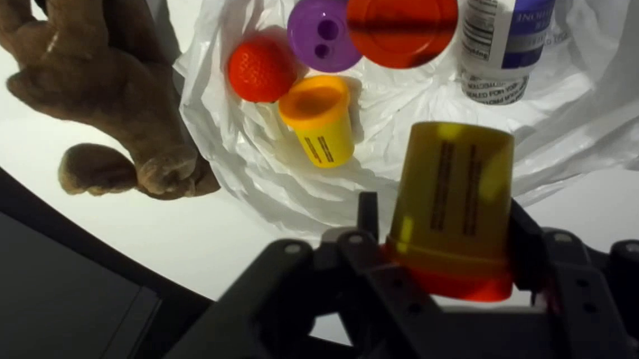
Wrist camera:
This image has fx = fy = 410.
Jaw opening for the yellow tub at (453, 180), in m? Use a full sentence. The real-world width of the yellow tub at (453, 180) is close to 0.040 m.
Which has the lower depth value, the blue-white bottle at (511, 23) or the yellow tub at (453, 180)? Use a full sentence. Checking the blue-white bottle at (511, 23) against the yellow tub at (453, 180), the one with less depth is the yellow tub.
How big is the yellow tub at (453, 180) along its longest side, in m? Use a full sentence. A ruler laid along the yellow tub at (453, 180) would read about 0.059 m.
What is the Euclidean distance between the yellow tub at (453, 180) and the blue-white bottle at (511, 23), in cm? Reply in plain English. Straight-line distance, the yellow tub at (453, 180) to the blue-white bottle at (511, 23): 12.0 cm.
